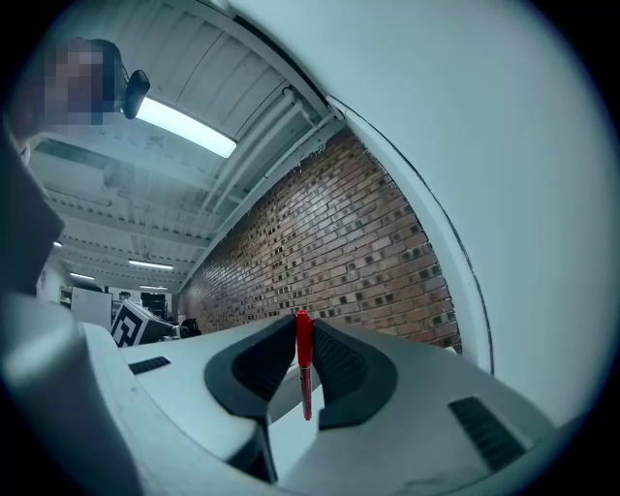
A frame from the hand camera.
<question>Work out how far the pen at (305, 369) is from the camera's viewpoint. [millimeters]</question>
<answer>Maybe 103 millimeters.</answer>
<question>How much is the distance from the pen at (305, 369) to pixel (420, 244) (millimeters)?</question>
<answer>I'd say 816 millimeters.</answer>
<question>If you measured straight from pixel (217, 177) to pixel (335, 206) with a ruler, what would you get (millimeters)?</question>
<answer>Estimated: 1766 millimeters.</answer>
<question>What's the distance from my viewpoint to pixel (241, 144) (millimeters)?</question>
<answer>Roughly 1227 millimeters from the viewpoint.</answer>
